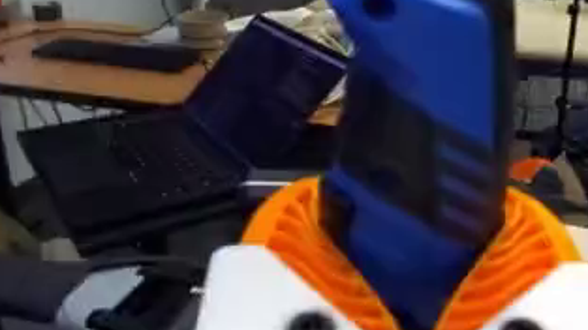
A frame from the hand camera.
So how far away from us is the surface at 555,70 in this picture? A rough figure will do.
201 cm
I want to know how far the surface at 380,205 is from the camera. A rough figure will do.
17 cm
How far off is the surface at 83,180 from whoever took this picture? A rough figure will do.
91 cm
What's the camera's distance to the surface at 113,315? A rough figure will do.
39 cm
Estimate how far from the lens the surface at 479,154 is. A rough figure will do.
16 cm
